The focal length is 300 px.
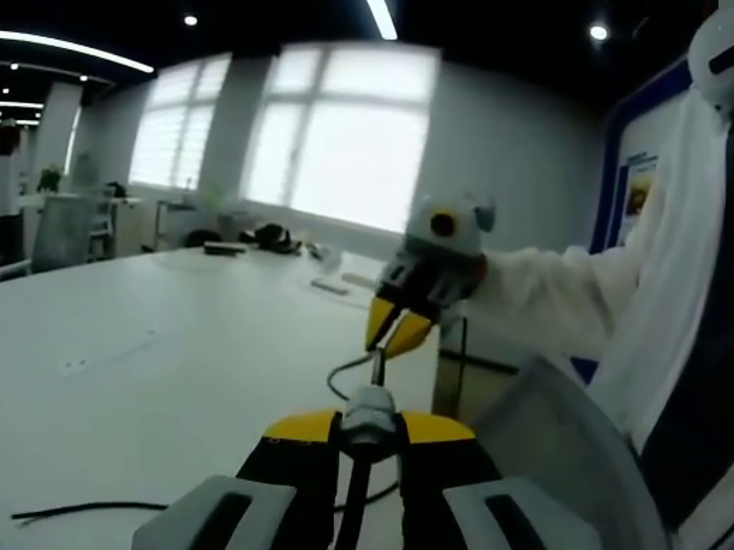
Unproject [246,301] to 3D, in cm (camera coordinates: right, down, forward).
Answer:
(-36.7, 8.2, 85.9)

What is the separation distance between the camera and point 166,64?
261.8 cm

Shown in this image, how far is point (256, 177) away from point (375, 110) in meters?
1.298

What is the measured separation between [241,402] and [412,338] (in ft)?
1.185

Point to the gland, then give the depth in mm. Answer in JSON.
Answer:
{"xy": [369, 417], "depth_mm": 98}

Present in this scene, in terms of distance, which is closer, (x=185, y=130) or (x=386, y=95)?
(x=386, y=95)

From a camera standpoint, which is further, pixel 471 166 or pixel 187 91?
pixel 187 91

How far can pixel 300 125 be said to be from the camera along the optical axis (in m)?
2.486

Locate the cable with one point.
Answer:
(379, 366)

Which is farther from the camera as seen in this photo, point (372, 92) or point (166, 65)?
point (166, 65)

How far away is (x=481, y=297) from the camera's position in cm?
34.6

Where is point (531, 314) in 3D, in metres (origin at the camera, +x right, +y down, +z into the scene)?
(0.206, 0.050, 0.333)

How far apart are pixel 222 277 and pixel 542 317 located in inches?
39.94

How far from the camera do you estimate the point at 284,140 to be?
2.550 m

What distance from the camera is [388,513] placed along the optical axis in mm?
288

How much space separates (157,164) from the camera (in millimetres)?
2919

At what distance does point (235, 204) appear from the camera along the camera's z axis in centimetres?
275.5

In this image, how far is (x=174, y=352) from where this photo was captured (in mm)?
502

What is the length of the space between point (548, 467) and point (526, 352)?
2560 millimetres
